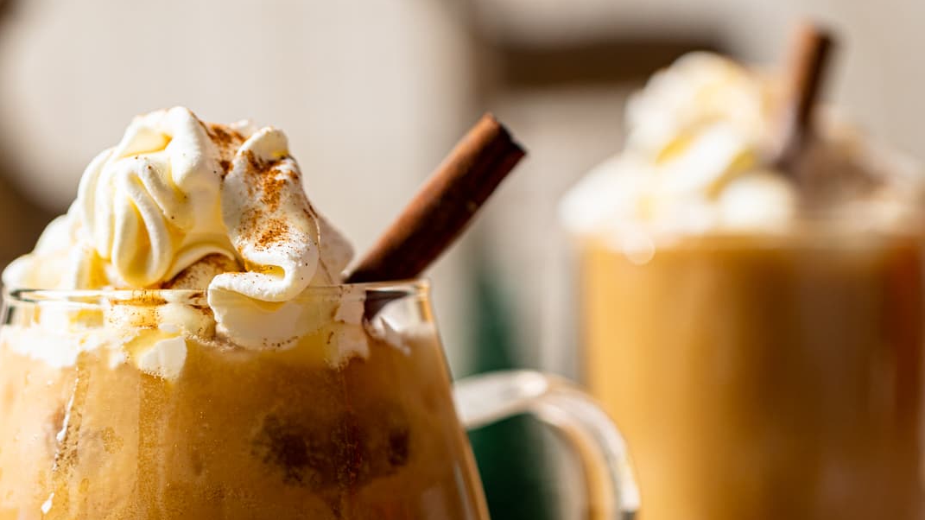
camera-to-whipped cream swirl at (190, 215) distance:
42.7 cm
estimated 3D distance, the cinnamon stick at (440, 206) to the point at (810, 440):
17.8 cm
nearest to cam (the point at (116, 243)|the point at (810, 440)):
the point at (116, 243)
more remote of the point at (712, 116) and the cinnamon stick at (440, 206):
the point at (712, 116)
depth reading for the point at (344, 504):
43.4 cm
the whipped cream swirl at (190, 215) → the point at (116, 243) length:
1.4 cm
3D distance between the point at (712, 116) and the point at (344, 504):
22.6 cm
